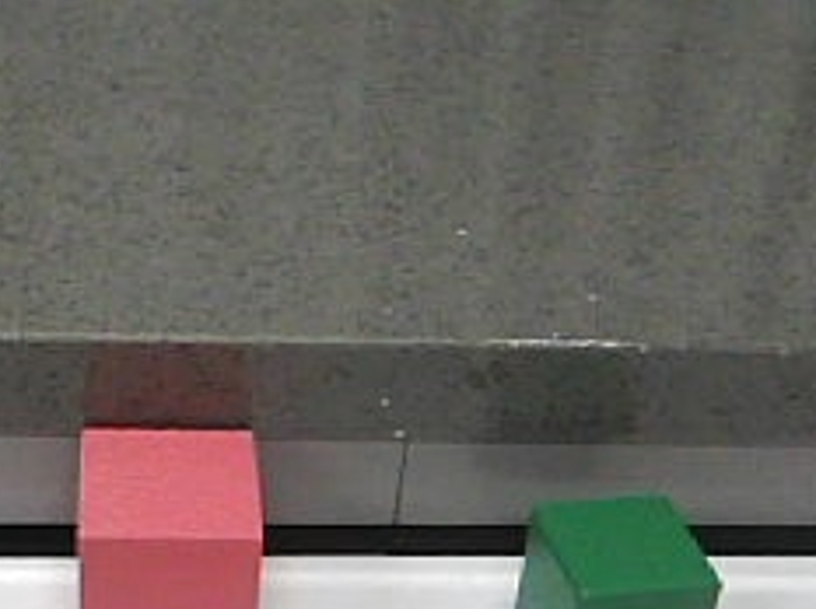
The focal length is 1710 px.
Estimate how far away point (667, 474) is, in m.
0.625
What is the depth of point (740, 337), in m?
0.592
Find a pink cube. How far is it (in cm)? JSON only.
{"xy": [173, 498], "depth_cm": 55.9}
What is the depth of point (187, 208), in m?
0.656
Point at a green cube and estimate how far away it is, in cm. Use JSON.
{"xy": [618, 579], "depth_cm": 55.3}
